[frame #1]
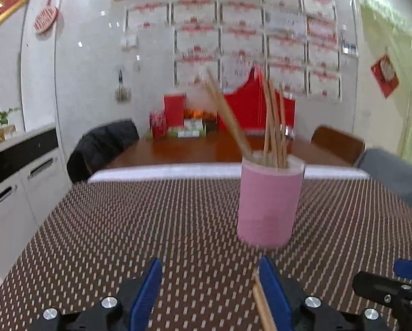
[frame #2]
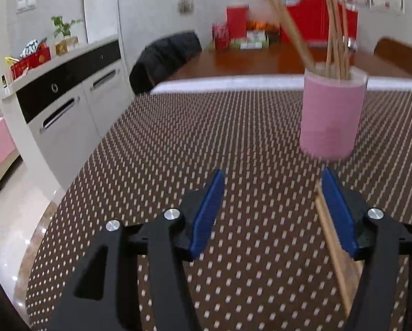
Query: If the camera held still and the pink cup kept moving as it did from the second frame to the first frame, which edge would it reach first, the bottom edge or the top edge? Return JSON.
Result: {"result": "the bottom edge"}
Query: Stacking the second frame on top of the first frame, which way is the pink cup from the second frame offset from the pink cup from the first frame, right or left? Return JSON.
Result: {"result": "right"}
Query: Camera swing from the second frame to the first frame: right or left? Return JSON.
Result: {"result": "right"}
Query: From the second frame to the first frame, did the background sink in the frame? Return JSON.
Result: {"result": "yes"}
